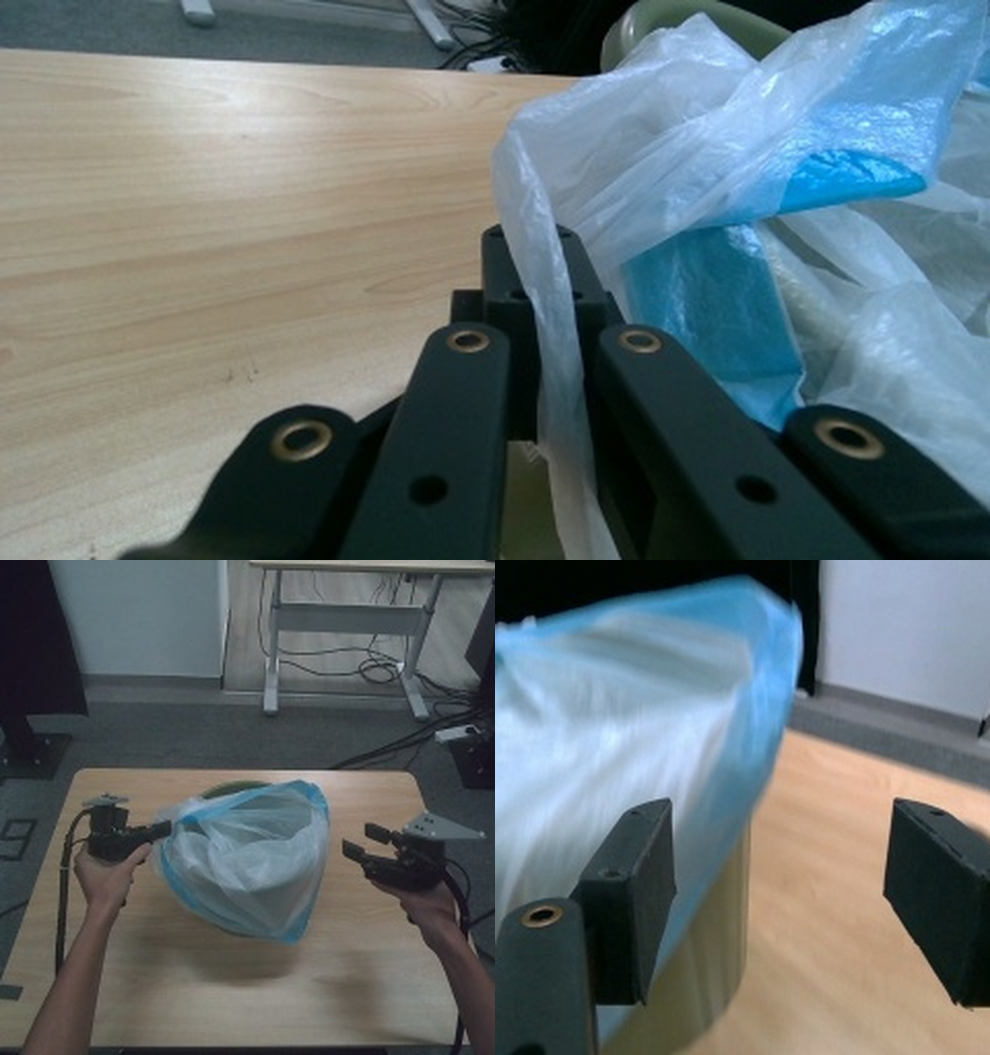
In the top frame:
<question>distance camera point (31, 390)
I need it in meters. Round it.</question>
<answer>0.20 m.</answer>
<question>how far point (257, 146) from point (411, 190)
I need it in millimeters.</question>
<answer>102 mm.</answer>
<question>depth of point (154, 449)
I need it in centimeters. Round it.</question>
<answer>20 cm.</answer>
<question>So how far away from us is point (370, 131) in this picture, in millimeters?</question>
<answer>375 mm.</answer>
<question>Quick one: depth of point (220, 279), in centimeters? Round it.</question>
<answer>26 cm.</answer>
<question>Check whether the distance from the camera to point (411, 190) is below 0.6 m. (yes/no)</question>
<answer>Yes.</answer>
